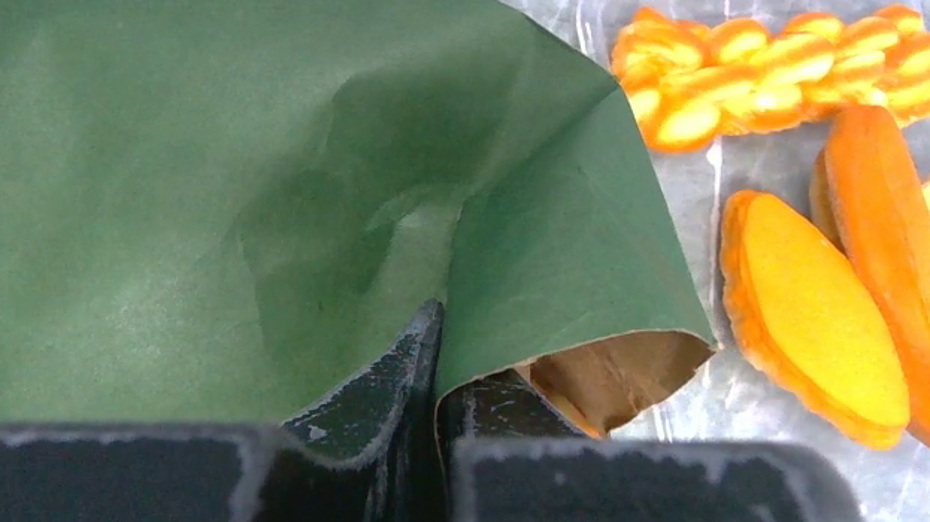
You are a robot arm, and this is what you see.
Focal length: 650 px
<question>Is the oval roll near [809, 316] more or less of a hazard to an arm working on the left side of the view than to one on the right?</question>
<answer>Less</answer>
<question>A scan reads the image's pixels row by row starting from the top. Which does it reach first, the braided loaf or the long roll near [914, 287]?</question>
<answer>The braided loaf</answer>
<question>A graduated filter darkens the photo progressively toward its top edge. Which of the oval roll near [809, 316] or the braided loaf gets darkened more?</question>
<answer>The braided loaf</answer>
